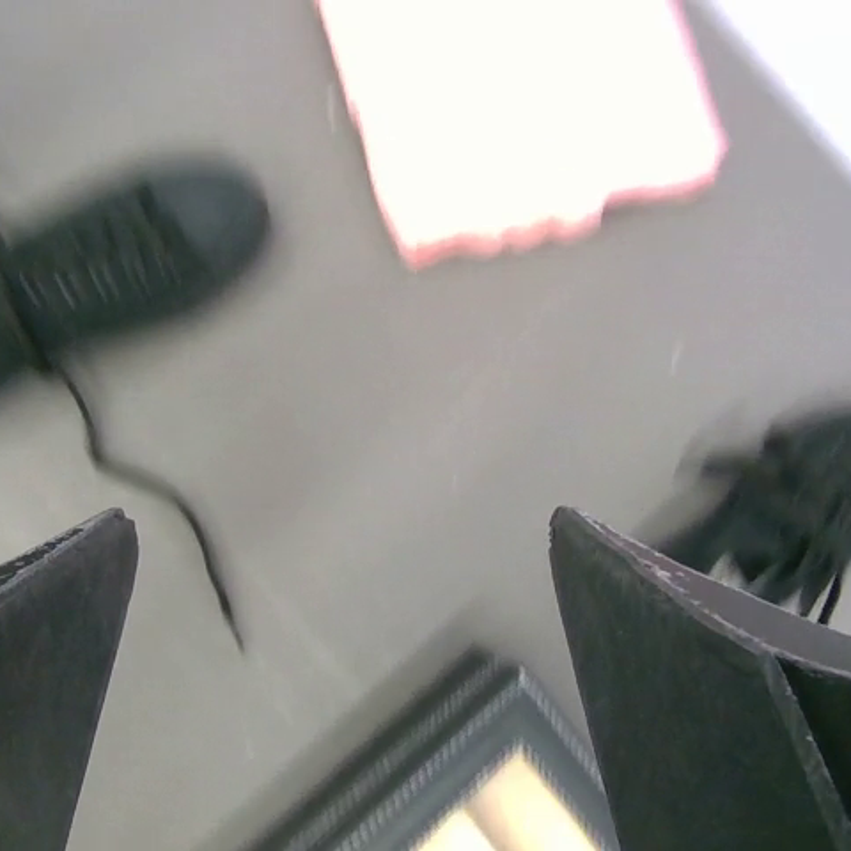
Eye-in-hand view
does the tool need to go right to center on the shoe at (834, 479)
yes
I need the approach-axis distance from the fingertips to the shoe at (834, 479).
6.6 in
